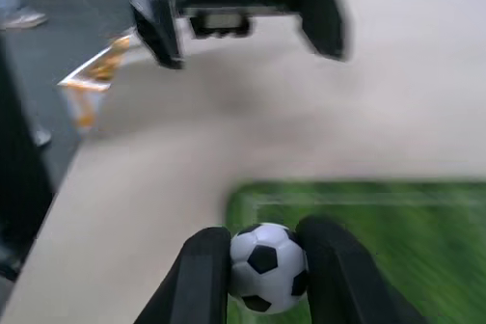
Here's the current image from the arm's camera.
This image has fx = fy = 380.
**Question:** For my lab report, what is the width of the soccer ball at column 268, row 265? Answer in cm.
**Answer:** 1.7 centimetres

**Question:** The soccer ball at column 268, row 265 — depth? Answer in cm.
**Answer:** 8.6 centimetres

